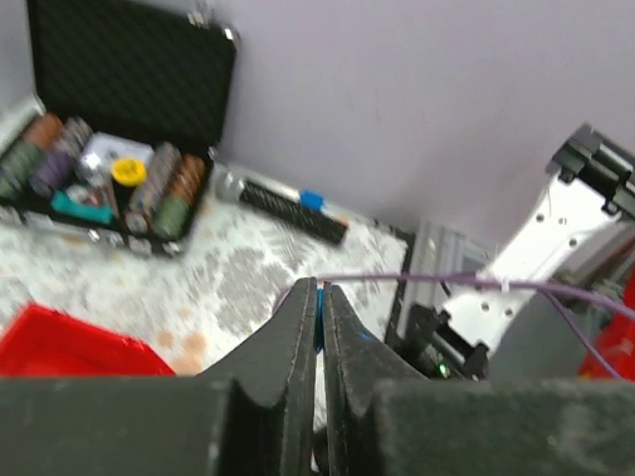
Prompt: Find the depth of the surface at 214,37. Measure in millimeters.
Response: 710 millimeters

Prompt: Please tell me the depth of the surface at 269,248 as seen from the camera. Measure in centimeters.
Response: 78.4 centimeters

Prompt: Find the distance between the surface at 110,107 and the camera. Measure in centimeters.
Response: 80.4 centimeters

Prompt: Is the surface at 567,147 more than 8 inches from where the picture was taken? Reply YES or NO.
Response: YES

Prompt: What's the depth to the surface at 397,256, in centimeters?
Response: 84.4 centimeters

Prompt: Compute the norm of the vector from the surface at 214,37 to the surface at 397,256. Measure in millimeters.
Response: 452 millimeters

